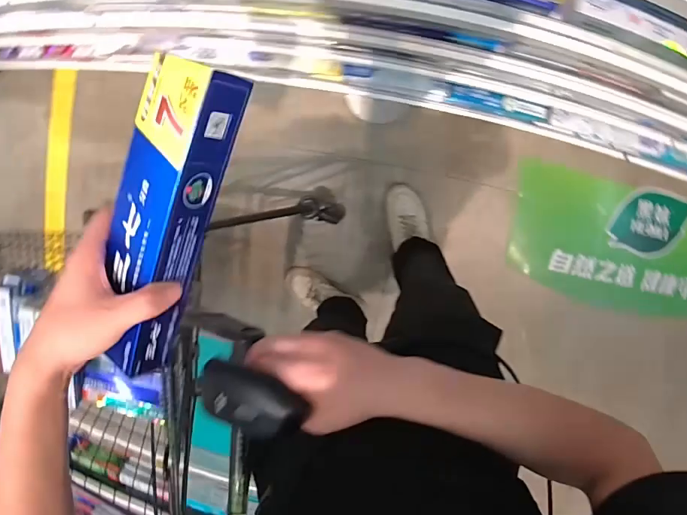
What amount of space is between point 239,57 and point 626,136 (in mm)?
938

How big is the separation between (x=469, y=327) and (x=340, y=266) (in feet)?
2.658

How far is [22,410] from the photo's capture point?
0.246m

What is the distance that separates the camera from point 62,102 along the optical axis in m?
1.308

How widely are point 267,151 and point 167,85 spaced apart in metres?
1.139

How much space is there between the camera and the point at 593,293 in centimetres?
137.9

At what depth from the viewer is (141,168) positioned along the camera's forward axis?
27.5 centimetres

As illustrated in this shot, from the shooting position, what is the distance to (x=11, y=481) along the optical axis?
0.768 ft

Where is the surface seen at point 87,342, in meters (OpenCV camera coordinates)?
(-0.167, 0.059, 0.270)

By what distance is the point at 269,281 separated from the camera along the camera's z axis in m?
1.442

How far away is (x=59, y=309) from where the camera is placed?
26.5 cm

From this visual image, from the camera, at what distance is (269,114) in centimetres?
135.0

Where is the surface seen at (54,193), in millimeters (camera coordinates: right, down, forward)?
(-1018, -222, 1404)

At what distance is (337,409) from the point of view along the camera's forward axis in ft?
1.193

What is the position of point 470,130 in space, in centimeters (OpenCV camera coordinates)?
(36.9, -35.3, 125.0)
